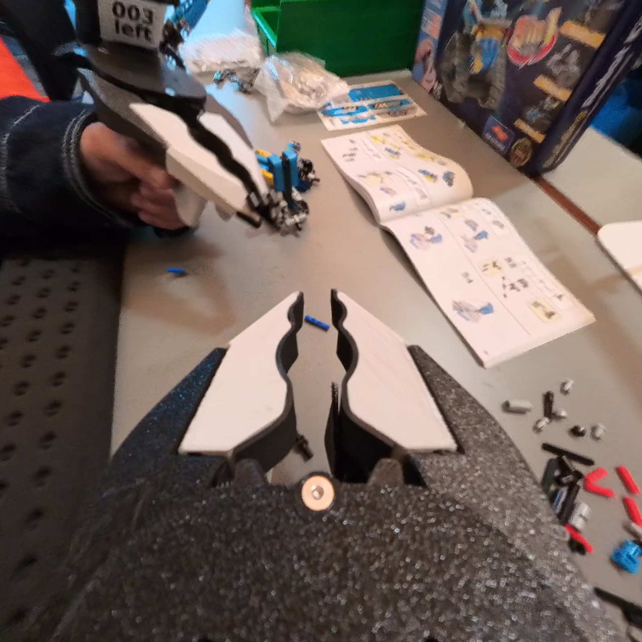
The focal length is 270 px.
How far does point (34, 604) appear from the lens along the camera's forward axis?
138mm

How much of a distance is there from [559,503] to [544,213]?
0.308 metres

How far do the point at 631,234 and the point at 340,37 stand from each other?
1.671 feet

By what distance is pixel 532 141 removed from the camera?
0.333m

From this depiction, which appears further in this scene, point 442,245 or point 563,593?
point 442,245

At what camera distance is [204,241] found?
0.959ft

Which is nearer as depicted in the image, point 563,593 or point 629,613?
point 563,593

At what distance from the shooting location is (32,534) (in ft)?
0.497

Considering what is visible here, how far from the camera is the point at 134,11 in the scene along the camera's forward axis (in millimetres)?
174

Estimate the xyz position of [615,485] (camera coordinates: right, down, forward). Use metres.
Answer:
(0.200, 0.112, 0.183)

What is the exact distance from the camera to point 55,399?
0.188m

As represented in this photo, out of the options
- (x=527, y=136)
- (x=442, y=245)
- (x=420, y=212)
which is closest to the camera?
(x=442, y=245)

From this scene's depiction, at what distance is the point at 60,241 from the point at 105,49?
6.69 inches

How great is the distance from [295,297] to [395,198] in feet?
0.792

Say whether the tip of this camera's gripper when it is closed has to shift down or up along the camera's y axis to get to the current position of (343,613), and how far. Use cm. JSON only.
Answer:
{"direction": "down", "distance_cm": 5.7}

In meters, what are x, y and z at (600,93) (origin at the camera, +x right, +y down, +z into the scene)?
(0.294, -0.239, 0.283)

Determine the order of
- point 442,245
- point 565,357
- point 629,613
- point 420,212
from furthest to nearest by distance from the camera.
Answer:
point 420,212 > point 442,245 > point 565,357 > point 629,613

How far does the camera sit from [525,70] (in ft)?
1.029

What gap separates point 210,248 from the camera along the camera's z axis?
287mm

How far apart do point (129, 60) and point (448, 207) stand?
0.307 m

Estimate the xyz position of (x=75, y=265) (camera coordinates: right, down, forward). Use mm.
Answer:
(-226, -51, 247)

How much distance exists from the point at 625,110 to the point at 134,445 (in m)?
2.172

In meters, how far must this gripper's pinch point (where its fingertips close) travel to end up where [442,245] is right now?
0.190

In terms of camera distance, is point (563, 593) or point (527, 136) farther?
point (527, 136)

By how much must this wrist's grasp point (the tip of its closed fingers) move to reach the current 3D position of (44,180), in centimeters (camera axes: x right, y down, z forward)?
(-21.4, -9.4, 5.7)

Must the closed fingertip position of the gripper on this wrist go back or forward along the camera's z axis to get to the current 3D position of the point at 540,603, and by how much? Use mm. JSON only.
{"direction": "back", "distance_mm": 113}

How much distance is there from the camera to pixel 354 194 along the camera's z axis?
0.336 meters
